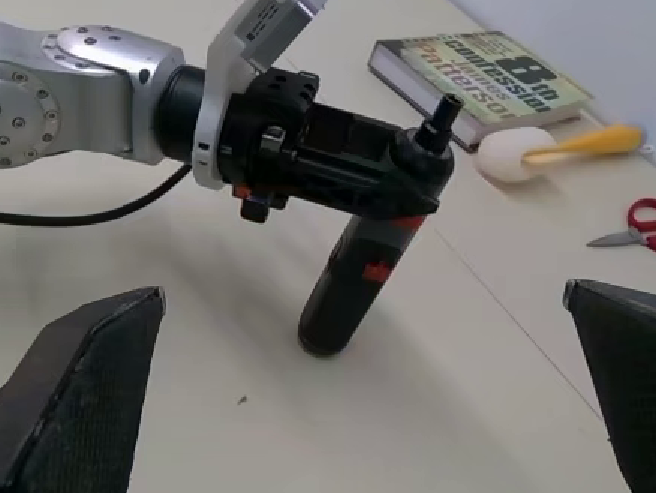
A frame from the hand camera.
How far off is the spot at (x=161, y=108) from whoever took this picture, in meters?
0.284 m or so.
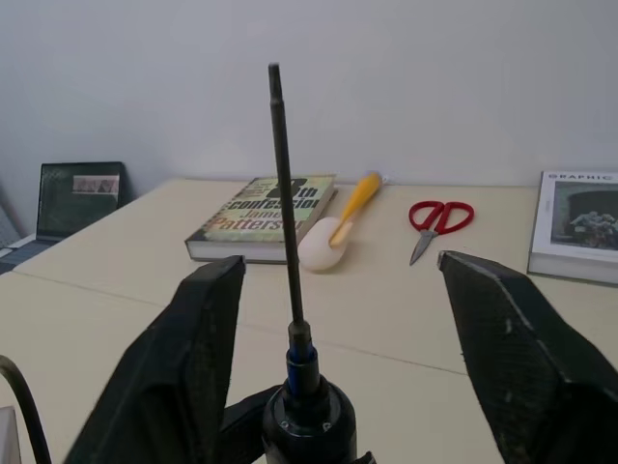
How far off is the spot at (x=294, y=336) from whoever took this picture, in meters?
0.097 m or so.
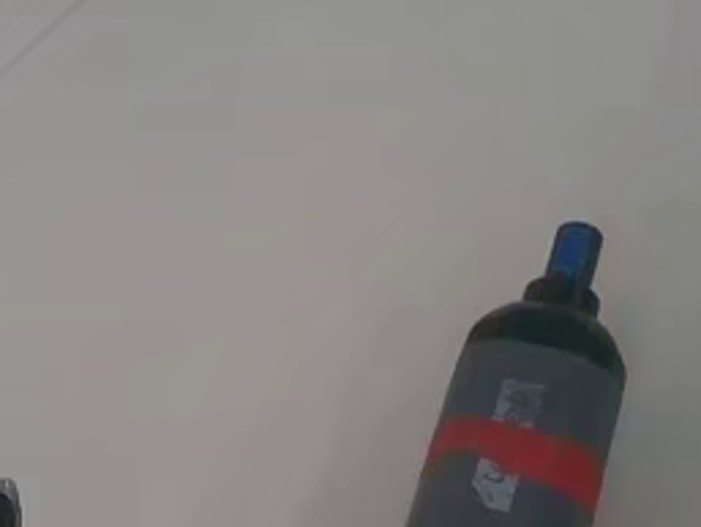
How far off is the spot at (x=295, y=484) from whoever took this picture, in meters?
0.225 m or so.
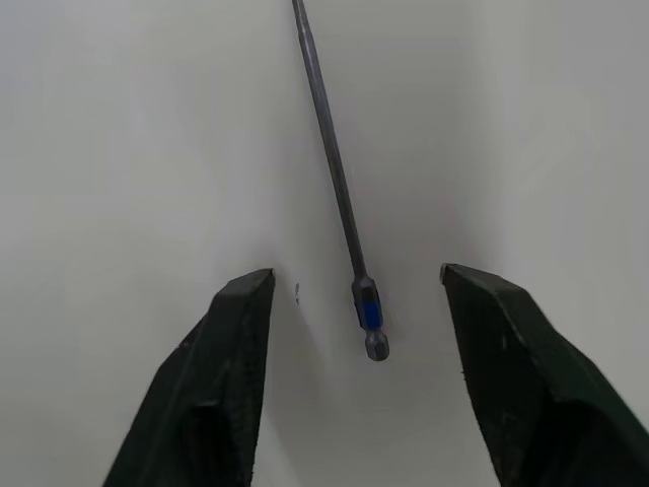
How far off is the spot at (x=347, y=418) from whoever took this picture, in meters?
0.112 m or so.
